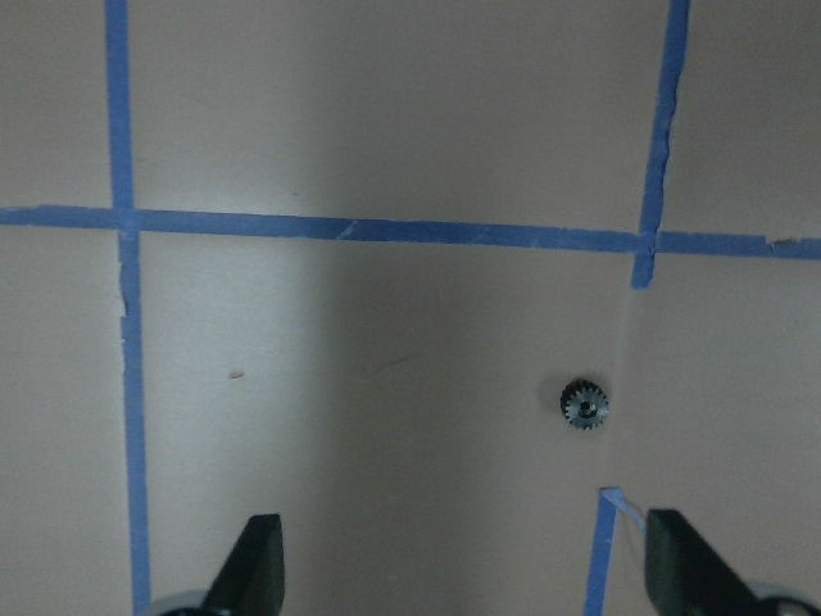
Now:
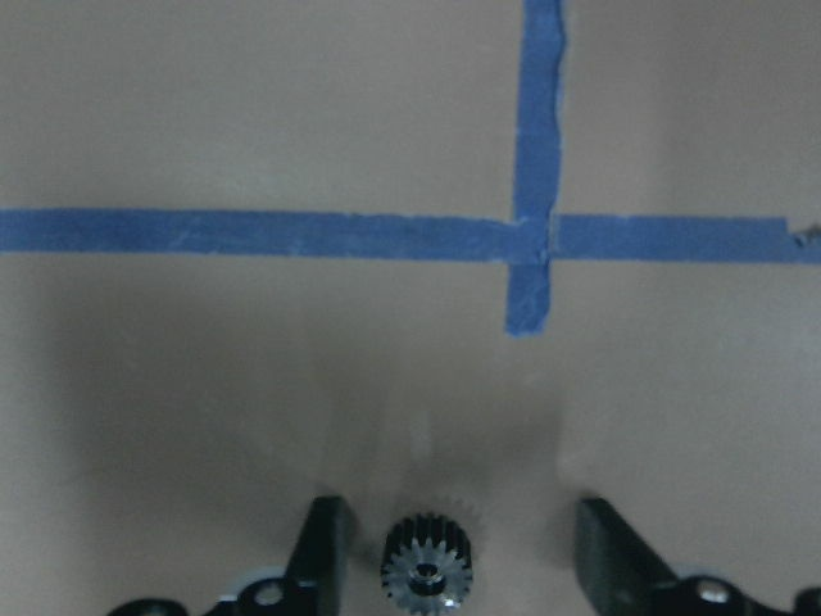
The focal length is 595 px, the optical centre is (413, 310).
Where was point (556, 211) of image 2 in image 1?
[659, 229]
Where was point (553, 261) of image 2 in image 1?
[656, 253]
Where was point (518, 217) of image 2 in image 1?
[641, 231]
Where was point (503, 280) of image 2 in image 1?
[632, 262]
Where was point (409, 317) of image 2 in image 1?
[585, 279]
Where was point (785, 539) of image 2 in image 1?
[762, 396]
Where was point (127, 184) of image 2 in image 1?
[456, 210]
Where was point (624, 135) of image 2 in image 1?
[692, 196]
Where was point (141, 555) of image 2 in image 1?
[432, 401]
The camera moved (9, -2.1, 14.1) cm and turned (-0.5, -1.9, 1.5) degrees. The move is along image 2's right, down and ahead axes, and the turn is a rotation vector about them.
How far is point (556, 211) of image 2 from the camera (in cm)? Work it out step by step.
Match in image 1: (659, 229)
Lens distortion: small
Without the rotation = (659, 229) rotated by (0.5, 1.9, -1.5) degrees = (680, 216)
Shift in x = 680 - 556 = 124 px
Pixels from centre = 680 - 413 = 267 px
Depth = (focal length * move right - pixels from centre * move ahead) / shift = (595 * 9 - 267 * 14.1) / 124 = (5355 - 3764.7) / 124 = 1590.3 / 124 = 12.8 cm
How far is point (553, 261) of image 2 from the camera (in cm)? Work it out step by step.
Match in image 1: (656, 253)
Lens distortion: small
Without the rotation = (656, 253) rotated by (0.5, 1.9, -1.5) degrees = (678, 240)
Shift in x = 678 - 553 = 125 px
Pixels from centre = 678 - 413 = 265 px
Depth = (focal length * move right - pixels from centre * move ahead) / shift = (595 * 9 - 265 * 14.1) / 125 = (5355 - 3736.5) / 125 = 1618.5 / 125 = 12.9 cm
